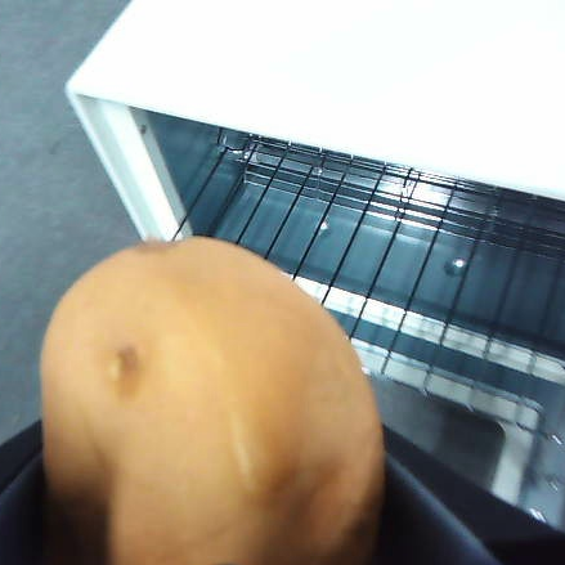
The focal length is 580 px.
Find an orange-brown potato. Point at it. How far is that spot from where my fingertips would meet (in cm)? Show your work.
Where the fingertips would meet: at (217, 419), depth ≈ 13.4 cm
Orange-brown potato: at (214, 430), depth ≈ 7.5 cm
Forward = object depth - fingertip depth = 7.5 - 13.4 = -5.9 cm
Right of the fingertips ≈ 0.0 cm
Down from the fingertips ≈ -1.0 cm
Distance = sqrt(forward^2 + right^2 + down^2) = sqrt((-5.9)^2 + 0.0^2 + (-1.0)^2) = 6.0 cm
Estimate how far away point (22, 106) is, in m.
0.613
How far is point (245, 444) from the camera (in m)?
0.074
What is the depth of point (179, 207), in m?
0.384
